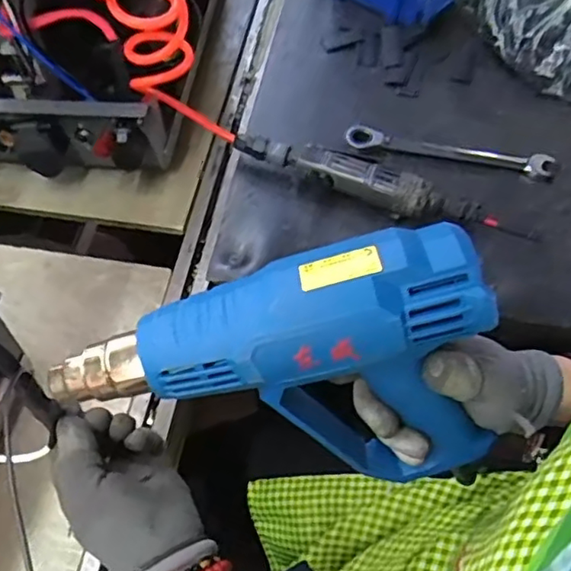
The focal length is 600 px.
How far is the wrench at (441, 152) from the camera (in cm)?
67.7
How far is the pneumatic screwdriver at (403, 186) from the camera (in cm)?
62.8
